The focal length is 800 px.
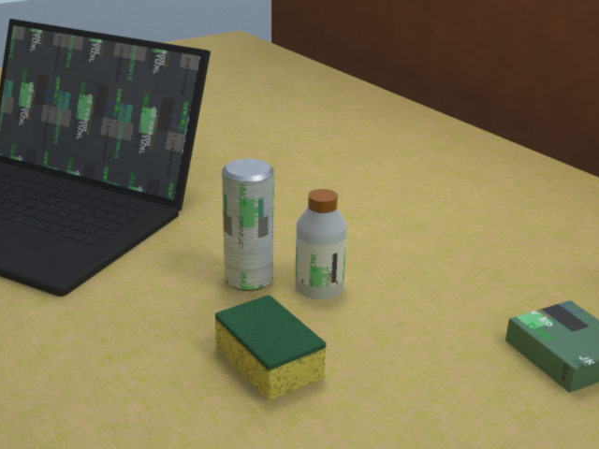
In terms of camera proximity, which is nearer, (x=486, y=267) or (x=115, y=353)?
(x=115, y=353)

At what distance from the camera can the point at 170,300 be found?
32.66 inches

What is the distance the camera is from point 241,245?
2.690 feet

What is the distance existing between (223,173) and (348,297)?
0.19 meters

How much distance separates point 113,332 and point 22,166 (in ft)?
1.37

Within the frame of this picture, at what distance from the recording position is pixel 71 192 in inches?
40.35

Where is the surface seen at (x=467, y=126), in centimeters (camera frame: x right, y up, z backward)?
(27.2, 15.8, -130.3)

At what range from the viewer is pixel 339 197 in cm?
105.7

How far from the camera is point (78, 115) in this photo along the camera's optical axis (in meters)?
1.05

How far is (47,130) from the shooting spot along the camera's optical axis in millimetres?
1072

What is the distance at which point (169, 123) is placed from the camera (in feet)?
3.26

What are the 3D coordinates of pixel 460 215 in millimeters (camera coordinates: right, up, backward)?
(203, 11, -1019)

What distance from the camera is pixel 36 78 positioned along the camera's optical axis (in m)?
1.08

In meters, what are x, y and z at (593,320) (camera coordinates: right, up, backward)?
(0.280, -0.091, -0.769)

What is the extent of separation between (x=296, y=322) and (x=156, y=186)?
1.155 ft

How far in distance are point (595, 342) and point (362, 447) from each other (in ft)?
0.81

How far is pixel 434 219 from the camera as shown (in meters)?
1.01

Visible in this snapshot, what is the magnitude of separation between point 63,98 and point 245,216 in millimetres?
400

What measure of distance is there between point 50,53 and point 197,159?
0.818 feet
